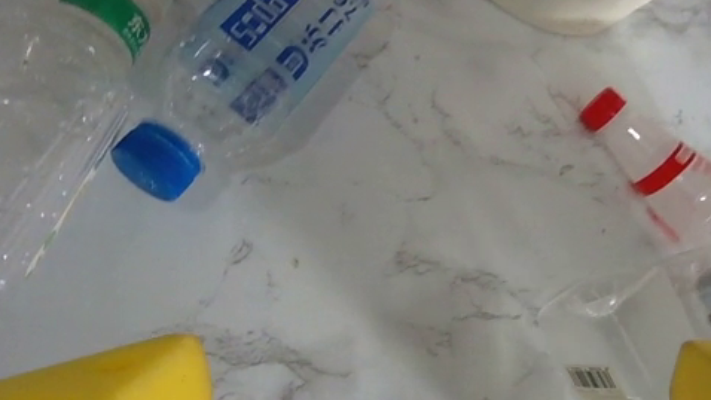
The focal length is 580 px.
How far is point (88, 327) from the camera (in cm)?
23.7
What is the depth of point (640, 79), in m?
0.478
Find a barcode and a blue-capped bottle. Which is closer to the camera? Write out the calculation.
Barcode: pixel (588, 378), depth ≈ 30.8 cm
Blue-capped bottle: pixel (261, 69), depth ≈ 25.1 cm
Comparison: 25.1 < 30.8
Answer: blue-capped bottle
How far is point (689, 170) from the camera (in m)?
0.390
